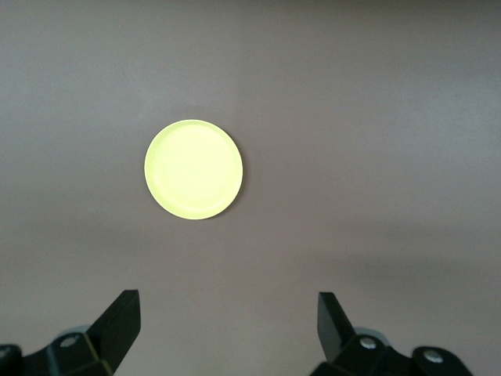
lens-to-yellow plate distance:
22.6 inches.
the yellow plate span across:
7.2 inches.
